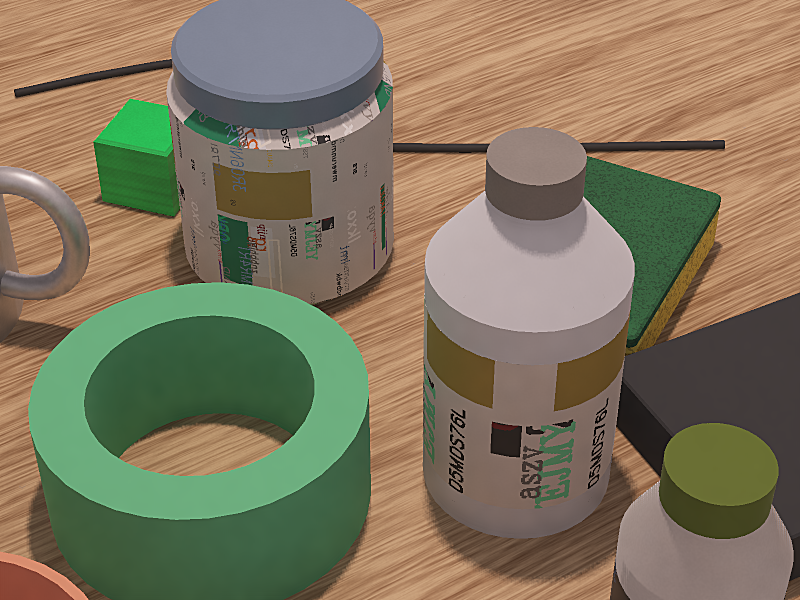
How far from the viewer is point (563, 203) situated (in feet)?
1.52

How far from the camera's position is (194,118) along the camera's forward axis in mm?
575

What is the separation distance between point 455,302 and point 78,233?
166 millimetres

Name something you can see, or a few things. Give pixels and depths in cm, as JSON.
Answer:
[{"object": "cube", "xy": [138, 159], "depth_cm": 65.1}]

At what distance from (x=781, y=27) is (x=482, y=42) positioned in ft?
0.49

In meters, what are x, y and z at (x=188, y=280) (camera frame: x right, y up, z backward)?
(-0.086, 0.008, -0.635)

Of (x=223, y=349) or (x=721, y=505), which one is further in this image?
(x=223, y=349)

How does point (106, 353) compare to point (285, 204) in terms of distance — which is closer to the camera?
point (106, 353)

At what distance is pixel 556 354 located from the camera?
476mm

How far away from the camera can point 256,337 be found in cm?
54.7

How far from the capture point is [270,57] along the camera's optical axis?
0.57 m

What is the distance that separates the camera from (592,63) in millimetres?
758

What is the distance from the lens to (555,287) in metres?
0.47

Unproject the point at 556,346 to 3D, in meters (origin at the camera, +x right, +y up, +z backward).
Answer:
(0.047, -0.014, -0.474)

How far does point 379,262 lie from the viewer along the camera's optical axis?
2.058ft

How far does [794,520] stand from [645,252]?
14.0 cm

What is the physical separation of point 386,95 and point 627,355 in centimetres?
13.3

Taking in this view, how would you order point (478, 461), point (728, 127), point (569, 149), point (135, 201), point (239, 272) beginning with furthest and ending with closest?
point (728, 127) > point (135, 201) > point (239, 272) > point (478, 461) > point (569, 149)
